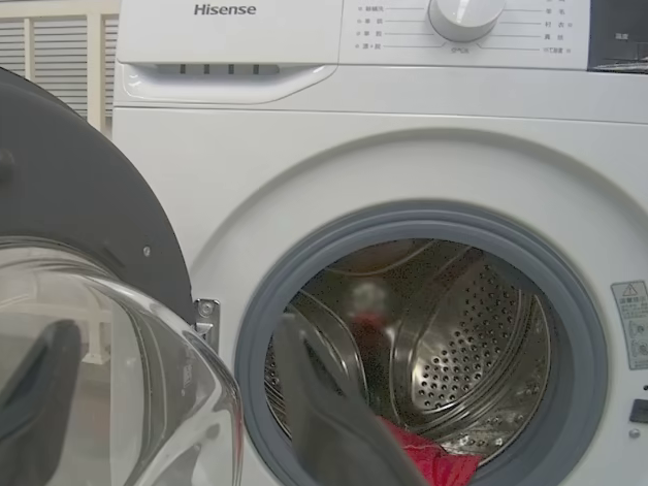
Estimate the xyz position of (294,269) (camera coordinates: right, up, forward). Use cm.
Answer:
(-2.8, -2.6, 48.0)

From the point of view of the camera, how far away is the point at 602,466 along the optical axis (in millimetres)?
526

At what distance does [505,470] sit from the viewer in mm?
556

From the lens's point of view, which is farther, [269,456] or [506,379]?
[506,379]

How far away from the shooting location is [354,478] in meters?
0.07

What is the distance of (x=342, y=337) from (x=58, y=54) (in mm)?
883

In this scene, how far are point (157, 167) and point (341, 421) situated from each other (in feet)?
1.34

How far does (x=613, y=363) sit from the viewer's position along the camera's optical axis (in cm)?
51.1

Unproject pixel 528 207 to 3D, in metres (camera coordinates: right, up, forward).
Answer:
(0.168, 0.029, 0.481)

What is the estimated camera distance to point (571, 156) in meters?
0.46

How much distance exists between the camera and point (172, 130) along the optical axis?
1.449 feet

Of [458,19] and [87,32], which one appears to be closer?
[458,19]

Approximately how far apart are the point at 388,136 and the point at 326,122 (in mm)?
53

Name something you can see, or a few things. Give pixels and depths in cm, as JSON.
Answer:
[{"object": "white washing machine", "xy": [256, 153], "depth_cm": 44.8}]

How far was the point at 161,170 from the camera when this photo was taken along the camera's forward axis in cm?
44.5

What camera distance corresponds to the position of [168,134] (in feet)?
1.45

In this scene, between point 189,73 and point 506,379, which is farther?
point 506,379

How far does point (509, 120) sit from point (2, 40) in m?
1.12
